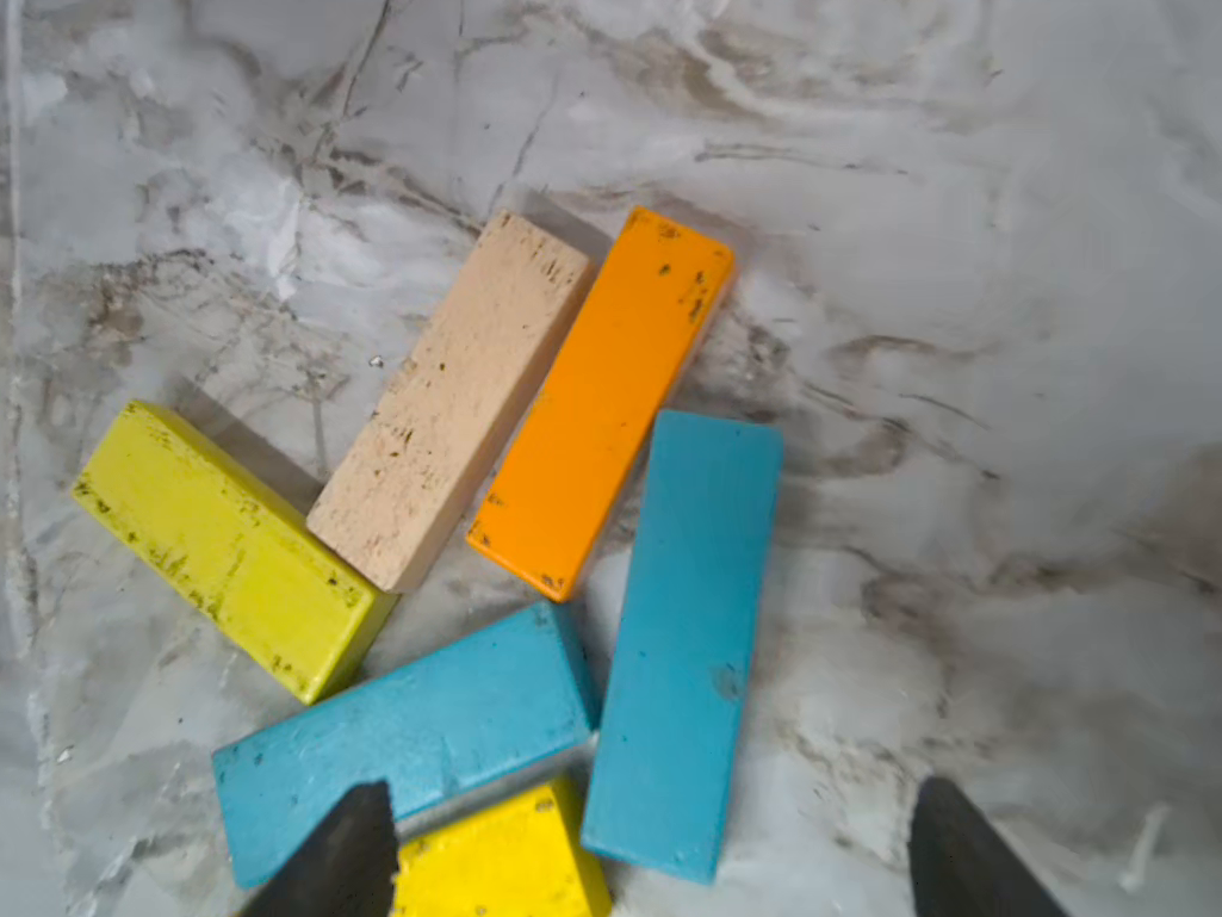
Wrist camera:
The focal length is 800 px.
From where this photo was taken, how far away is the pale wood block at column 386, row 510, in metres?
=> 0.194
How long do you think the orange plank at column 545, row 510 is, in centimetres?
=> 8.6
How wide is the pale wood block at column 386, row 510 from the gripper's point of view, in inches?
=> 1.2
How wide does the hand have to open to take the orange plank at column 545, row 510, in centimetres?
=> 2.7
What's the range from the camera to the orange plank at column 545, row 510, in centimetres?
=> 18.8
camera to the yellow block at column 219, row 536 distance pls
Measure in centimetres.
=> 20.1
